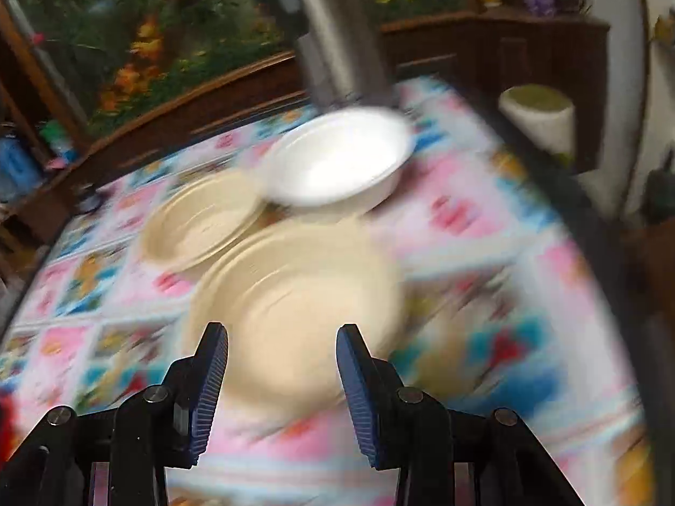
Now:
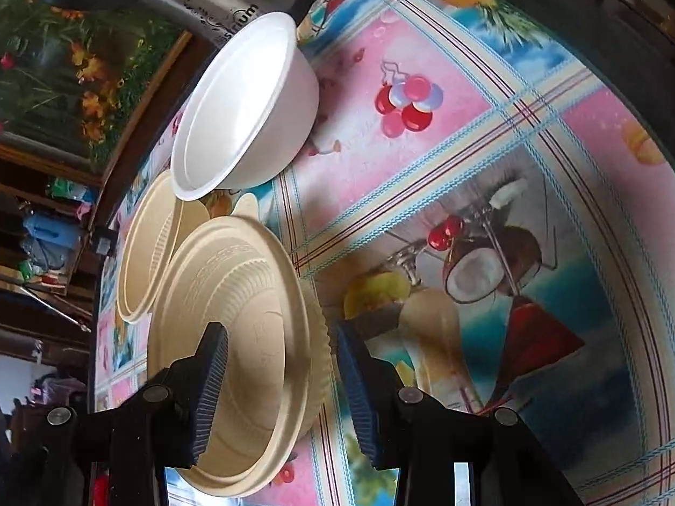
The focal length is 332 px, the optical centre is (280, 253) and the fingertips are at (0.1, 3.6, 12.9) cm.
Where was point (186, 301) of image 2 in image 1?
[239, 277]
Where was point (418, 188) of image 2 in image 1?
[445, 262]
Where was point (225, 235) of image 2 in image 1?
[305, 238]
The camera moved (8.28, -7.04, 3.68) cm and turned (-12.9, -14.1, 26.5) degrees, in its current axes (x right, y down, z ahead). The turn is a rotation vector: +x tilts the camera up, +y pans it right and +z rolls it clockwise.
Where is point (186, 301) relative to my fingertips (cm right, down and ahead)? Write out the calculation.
Same point in image 1: (239, 277)
Lens distortion: small
With the camera's turn undone = (239, 277) rotated by (12.9, 14.1, -26.5) degrees = (316, 201)
Disparity in x = 316 - 186 = 130 px
Pixels from centre = 316 - 280 = 36 px
Depth = (focal length × move right - pixels from centre × move ahead) / disparity = (332 × 8.28 - 36 × 3.68) / 130 = (2748.96 - 132.48) / 130 = 2616.48 / 130 = 20.1 cm
Right of the camera ≈ -5.9 cm
Down from the camera ≈ 3.0 cm
Offset = (right, down, depth) - fingertips = (-5.9, 3.0, 20.1) - (0.1, 3.6, 12.9) = (-6.0, -0.6, 7.2) cm
Between the fingers? no
